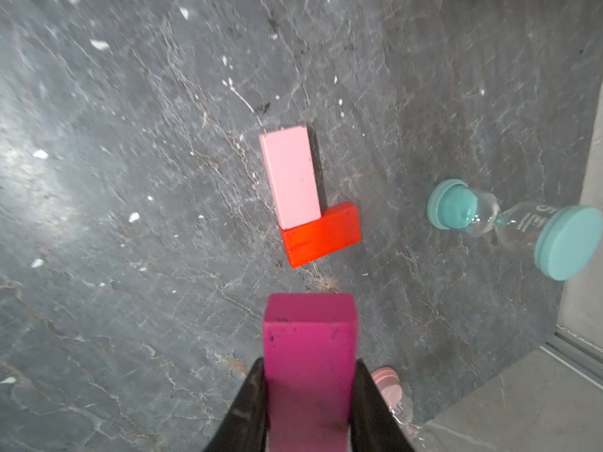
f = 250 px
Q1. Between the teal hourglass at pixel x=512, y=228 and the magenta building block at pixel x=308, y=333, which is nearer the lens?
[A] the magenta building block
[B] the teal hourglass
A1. [A] the magenta building block

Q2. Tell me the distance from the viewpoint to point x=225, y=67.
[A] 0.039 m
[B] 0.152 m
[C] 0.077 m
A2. [B] 0.152 m

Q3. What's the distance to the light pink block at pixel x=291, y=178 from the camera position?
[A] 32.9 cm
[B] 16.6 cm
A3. [B] 16.6 cm

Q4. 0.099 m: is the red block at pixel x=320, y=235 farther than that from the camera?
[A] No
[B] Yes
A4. [B] Yes

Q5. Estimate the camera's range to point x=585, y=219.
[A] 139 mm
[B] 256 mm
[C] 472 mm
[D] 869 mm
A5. [A] 139 mm

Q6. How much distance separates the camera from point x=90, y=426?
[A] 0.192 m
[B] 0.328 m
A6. [A] 0.192 m

